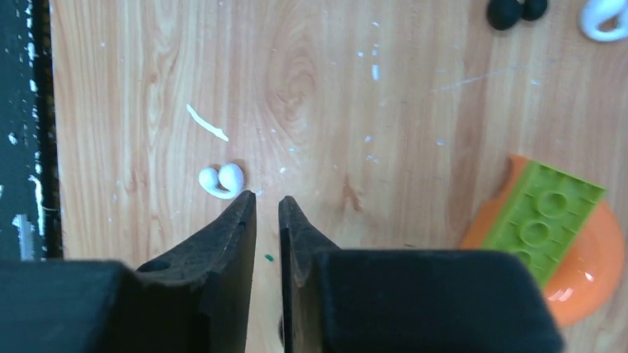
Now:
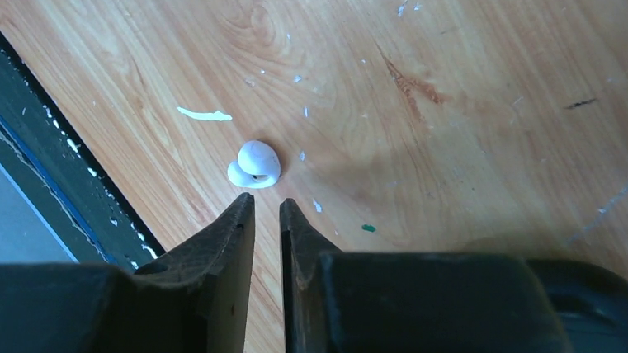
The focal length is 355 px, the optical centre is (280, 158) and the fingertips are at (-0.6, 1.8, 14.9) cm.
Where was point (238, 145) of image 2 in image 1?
[218, 159]
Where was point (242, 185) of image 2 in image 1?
[206, 188]
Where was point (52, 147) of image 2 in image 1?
out of view
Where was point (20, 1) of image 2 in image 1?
out of view
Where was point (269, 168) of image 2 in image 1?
[235, 188]
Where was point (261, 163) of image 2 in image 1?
[234, 182]
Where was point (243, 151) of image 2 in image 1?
[228, 167]
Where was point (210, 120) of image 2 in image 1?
[208, 131]
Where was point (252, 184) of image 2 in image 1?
[213, 191]
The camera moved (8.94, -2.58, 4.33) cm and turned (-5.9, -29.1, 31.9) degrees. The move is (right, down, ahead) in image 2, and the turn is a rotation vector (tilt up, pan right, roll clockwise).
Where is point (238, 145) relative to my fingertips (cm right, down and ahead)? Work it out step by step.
Same point in image 1: (218, 159)
Lens distortion: small
Without the rotation = (218, 159) rotated by (5.9, 29.1, -31.9) degrees = (394, 105)
Shift in x = 394 − 238 = 156 px
Pixels from centre = 394 − 280 = 114 px
Depth = (focal length × move right − pixels from centre × move ahead) ÷ shift = (355 × 8.94 − 114 × 4.33) ÷ 156 = (3173.7 − 493.62) ÷ 156 = 2680.08 ÷ 156 = 17.2 cm
Right of the camera = (x − centre x) × depth ÷ focal length = (238 − 280) × 17.2 ÷ 355 = -2.0 cm
Down from the camera = (y − centre y) × depth ÷ focal length = (145 − 158) × 17.2 ÷ 355 = -0.6 cm
Offset = (right, down, depth) − fingertips = (-2.0, -0.6, 17.2) − (-0.6, 1.8, 14.9) = (-1.4, -2.4, 2.3) cm
Is that point where the fingertips would close? no
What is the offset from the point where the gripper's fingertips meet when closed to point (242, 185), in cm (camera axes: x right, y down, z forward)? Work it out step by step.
Same point in image 1: (206, 188)
Lens distortion: small
Without the rotation = (206, 188) rotated by (5.9, 29.1, -31.9) degrees = (399, 137)
Shift in x = 399 − 242 = 157 px
Pixels from centre = 399 − 280 = 119 px
Depth = (focal length × move right − pixels from centre × move ahead) ÷ shift = (355 × 8.94 − 119 × 4.33) ÷ 157 = (3173.7 − 515.27) ÷ 157 = 2658.43 ÷ 157 = 16.9 cm
Right of the camera = (x − centre x) × depth ÷ focal length = (242 − 280) × 16.9 ÷ 355 = -1.8 cm
Down from the camera = (y − centre y) × depth ÷ focal length = (185 − 158) × 16.9 ÷ 355 = 1.3 cm
Offset = (right, down, depth) − fingertips = (-1.8, 1.3, 16.9) − (-0.6, 1.8, 14.9) = (-1.2, -0.5, 2.0) cm
Is that point where the fingertips would close? no
